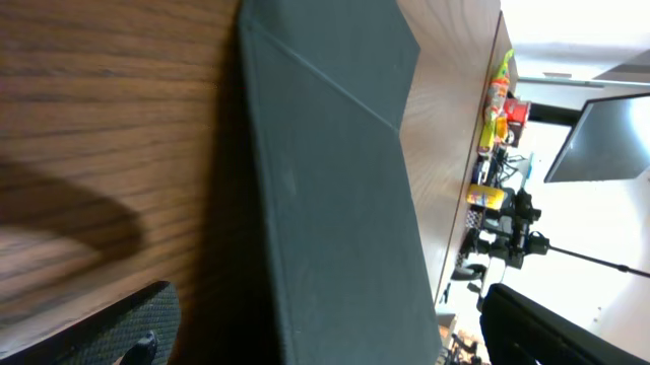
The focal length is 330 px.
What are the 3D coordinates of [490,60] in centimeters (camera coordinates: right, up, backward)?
(35.5, 26.8, -71.4)

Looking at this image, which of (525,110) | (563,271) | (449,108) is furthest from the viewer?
(563,271)

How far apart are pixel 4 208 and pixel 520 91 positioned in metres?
2.526

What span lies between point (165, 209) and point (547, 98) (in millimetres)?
2464

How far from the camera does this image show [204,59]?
0.108 meters

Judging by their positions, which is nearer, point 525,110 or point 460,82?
point 460,82

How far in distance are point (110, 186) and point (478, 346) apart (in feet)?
8.038

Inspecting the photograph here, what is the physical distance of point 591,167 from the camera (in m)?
1.427

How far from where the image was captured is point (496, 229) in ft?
4.629

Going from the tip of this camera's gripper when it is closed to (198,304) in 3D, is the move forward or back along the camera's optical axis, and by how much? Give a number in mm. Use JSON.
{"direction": "forward", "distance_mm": 37}

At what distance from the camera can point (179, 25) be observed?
0.097 m

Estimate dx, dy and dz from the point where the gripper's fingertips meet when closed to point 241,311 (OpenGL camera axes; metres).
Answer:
(-0.040, -0.028, -0.062)

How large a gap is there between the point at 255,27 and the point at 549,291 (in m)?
4.324

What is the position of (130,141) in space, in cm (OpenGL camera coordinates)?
(-5.6, 1.2, -9.3)

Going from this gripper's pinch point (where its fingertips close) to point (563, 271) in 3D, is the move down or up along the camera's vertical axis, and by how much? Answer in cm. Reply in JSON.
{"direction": "down", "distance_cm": 89.8}

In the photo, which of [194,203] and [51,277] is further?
[194,203]

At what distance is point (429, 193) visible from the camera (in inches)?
18.94

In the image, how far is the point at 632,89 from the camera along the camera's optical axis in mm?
1776

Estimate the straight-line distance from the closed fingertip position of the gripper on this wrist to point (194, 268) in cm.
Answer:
5.8

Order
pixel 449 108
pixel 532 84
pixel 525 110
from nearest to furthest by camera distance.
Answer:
pixel 449 108, pixel 525 110, pixel 532 84

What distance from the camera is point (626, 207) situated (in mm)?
3151

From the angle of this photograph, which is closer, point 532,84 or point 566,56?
point 566,56

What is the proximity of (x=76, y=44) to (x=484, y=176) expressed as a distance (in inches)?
44.31

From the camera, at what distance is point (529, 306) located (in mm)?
74

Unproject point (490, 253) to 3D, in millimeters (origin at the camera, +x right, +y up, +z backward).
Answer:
(674, -295, -1360)

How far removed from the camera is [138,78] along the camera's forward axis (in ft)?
0.298

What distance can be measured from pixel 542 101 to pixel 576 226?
201.1 centimetres
